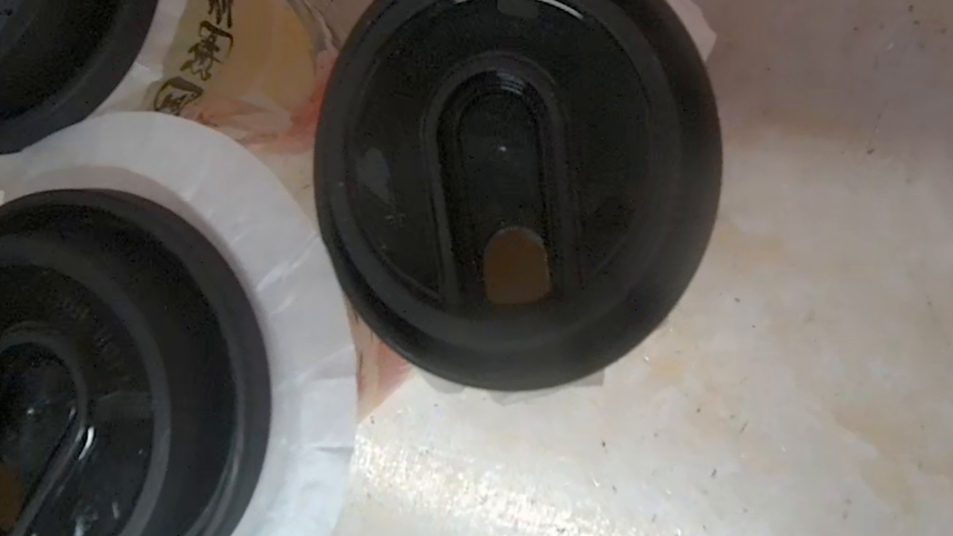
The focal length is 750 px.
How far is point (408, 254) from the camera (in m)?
0.151
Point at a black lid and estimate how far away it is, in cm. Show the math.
Location: (515, 159)
Edge pixels: (315, 162), (720, 162)
Span in the image = 720 - 315 = 405 px
Physical span: about 8.2 cm
Distance = focal length * physical span / span in the image = 750 * 8.2 / 405 = 15.2 cm
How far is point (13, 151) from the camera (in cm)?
18.3
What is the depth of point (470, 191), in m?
0.152
